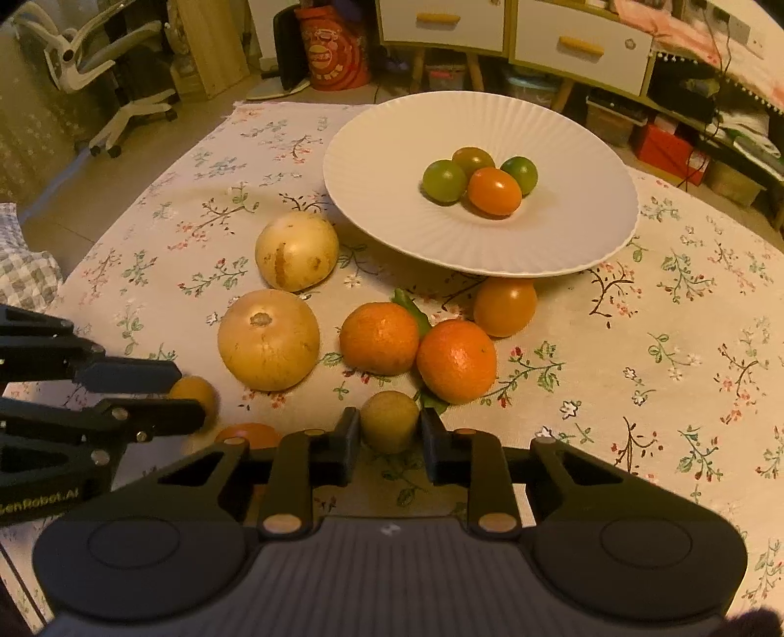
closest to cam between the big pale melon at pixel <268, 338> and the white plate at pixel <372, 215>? the big pale melon
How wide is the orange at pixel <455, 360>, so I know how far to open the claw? 36 millimeters
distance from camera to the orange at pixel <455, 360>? 153 millimeters
